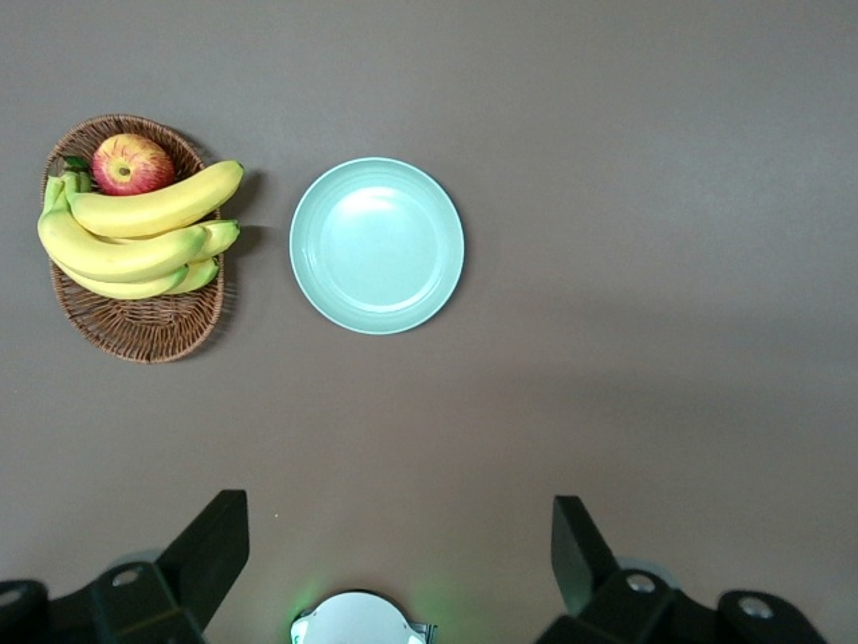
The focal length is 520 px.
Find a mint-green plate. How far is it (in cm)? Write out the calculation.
Position in the image: (377, 240)
Opposite edges: (376, 157), (376, 333)
Apparent span = 333 − 157 = 176 px
True span ≈ 19.8 cm
Distance = focal length × true span ÷ apparent span = 520 × 19.8 ÷ 176 = 58.5 cm
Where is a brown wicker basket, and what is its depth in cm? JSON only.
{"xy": [156, 329], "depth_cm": 63.6}
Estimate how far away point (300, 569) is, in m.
0.715
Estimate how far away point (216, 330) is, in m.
0.643
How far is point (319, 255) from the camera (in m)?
0.610
